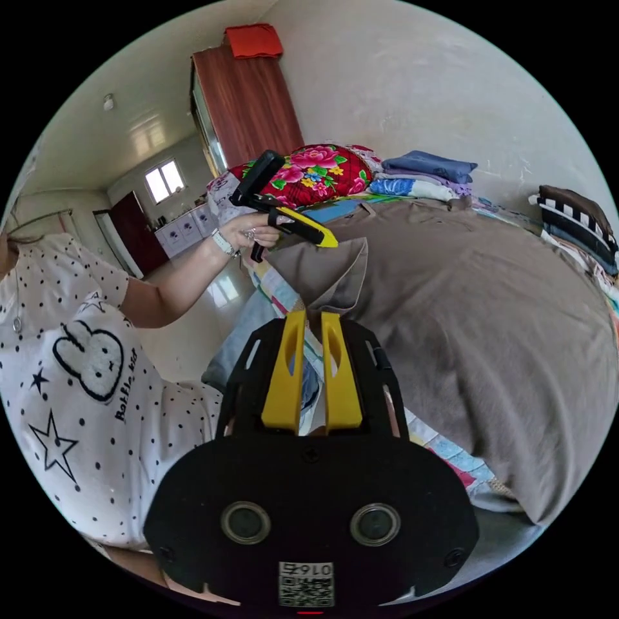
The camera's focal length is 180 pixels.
How far is it from point <357, 439> over to point <441, 324> (cm)?
19 cm
Where along the depth axis is point <246, 456>, counting from the camera (cm)?
4 cm
Pick the nearer of point <422, 169> and point <357, 439>.
point <357, 439>
Point <422, 169> to point <171, 210>, how far (cm)?
491 cm
Between point <171, 193> and point <441, 324>, which is at greater depth?
point <171, 193>
Please tell me the depth of point <262, 372> as seen from the camera. Use cm.
8 cm
